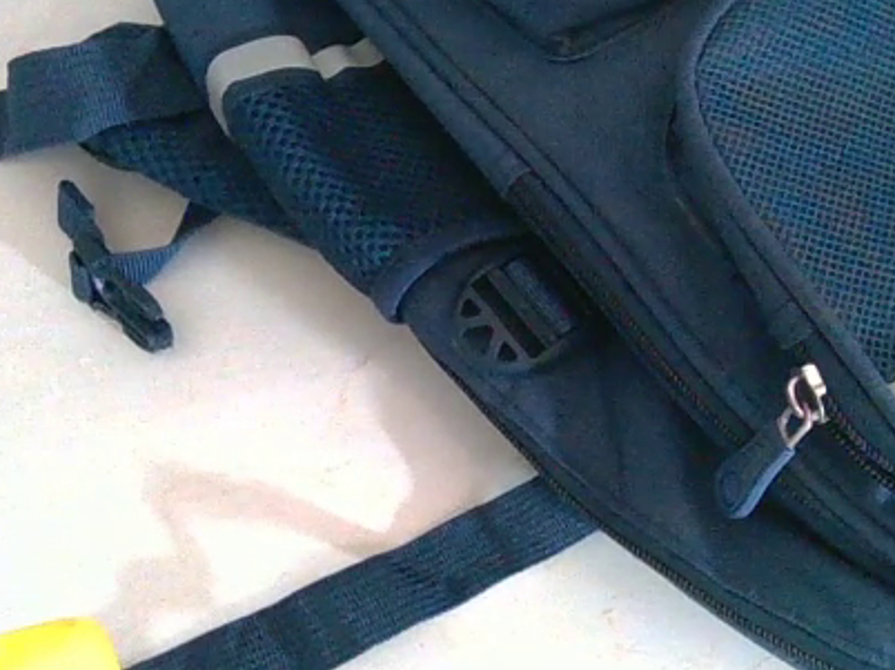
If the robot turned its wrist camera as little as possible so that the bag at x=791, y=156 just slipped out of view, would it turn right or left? Left
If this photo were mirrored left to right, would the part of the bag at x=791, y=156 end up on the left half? Yes
